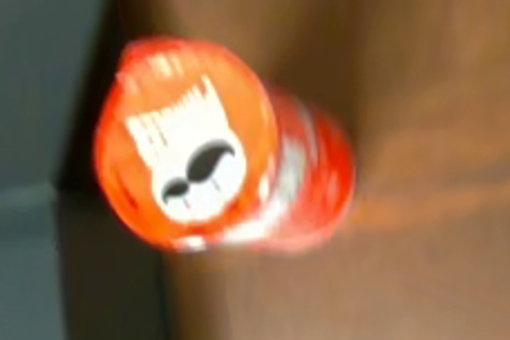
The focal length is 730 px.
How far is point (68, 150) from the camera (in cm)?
30.6
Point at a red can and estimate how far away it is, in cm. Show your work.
Position in the image: (224, 168)
Edge pixels: (224, 50), (224, 242)
Span in pixels = 242 - 50 = 192 px
Actual span ≈ 6.7 cm
Depth = focal length * actual span / span in pixels = 730 * 6.7 / 192 = 25.5 cm
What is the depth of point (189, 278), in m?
0.364
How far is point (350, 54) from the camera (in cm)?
34.4
